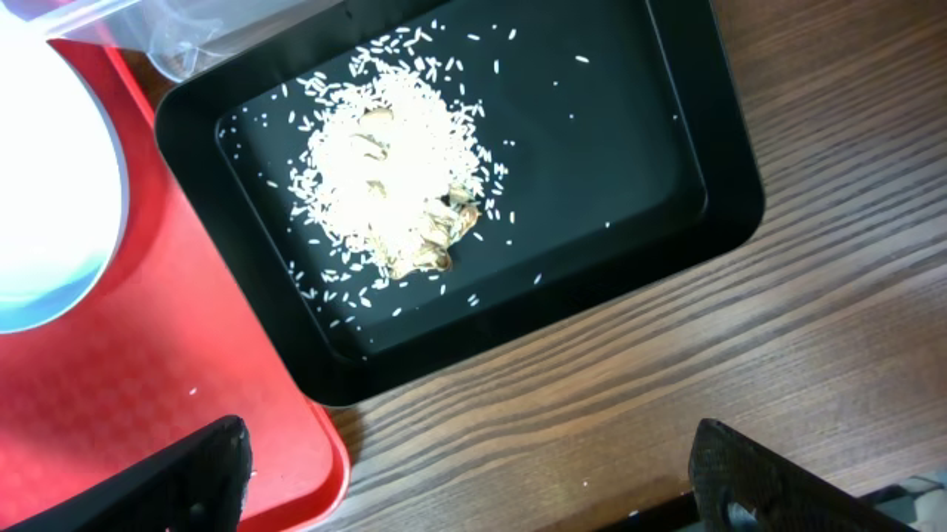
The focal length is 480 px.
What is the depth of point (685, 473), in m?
0.326
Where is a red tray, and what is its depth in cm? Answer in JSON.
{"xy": [156, 361], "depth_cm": 30.2}
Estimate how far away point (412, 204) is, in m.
0.268
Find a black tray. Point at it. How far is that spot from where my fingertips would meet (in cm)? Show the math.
Where the fingertips would meet: at (468, 440), depth ≈ 9.5 cm
Black tray: at (632, 191), depth ≈ 27.7 cm
Ahead = object depth − fingertip depth = 27.7 − 9.5 = 18.2 cm
Right of the fingertips ≈ 9.5 cm
Down from the fingertips ≈ -7.7 cm
Distance = √(ahead² + right² + down²) = √(18.2² + 9.5² + (-7.7)²) = 21.9 cm
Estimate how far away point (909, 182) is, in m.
0.278
